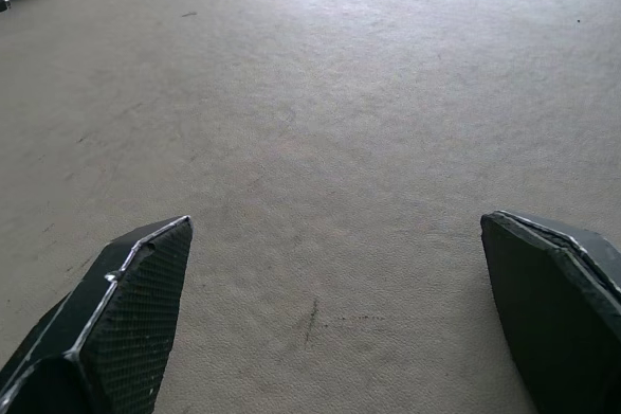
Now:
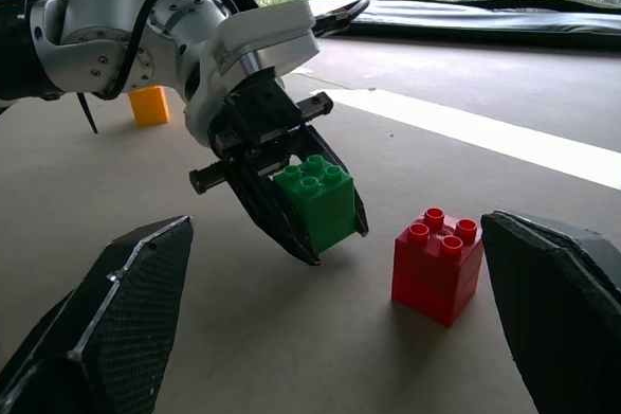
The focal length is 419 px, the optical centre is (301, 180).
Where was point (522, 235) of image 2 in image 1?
on the gripper
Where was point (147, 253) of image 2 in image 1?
on the gripper
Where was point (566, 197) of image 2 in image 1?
out of view
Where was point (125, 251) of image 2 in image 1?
on the gripper
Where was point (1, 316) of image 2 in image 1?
out of view
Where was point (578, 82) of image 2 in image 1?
out of view
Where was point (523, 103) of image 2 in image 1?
out of view
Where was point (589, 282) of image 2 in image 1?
on the gripper
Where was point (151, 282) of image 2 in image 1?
on the gripper
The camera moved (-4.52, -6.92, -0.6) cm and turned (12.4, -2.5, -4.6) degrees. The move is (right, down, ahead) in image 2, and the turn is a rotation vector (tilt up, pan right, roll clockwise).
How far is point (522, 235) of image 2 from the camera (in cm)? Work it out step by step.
Same point in image 1: it moves with the camera, so can't triangulate
Depth by eye ~ 8.2 cm
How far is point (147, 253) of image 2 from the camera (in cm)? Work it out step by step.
Same point in image 1: it moves with the camera, so can't triangulate
Depth by eye ~ 7.6 cm
